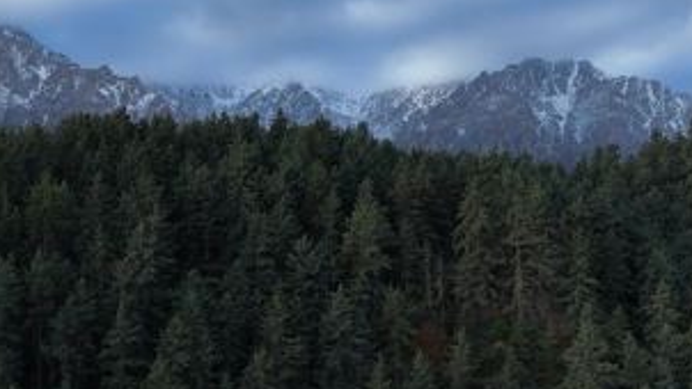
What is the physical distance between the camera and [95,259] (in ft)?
255

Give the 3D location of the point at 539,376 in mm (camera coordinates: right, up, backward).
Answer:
(15201, -14358, -75701)

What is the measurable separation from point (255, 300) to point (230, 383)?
1139 cm

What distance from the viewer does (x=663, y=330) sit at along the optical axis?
72.3 m

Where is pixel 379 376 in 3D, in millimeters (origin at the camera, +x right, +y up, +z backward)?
(2311, -12802, -67335)

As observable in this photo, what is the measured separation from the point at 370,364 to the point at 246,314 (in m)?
10.6

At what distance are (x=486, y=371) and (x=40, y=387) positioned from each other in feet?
117

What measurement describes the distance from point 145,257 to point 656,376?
40088 millimetres

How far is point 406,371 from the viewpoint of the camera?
74489 mm

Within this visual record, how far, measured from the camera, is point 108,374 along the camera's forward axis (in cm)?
7284

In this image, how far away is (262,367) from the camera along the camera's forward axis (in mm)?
67656

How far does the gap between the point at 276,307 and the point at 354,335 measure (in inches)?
268

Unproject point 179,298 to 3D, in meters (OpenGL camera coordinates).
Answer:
(-13.26, -8.35, -76.39)

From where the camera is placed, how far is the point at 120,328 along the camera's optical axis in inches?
2727

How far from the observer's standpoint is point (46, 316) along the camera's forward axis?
73923 mm

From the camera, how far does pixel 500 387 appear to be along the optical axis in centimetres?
6971

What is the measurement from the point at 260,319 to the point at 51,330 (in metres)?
16.0

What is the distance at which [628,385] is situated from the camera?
69279mm
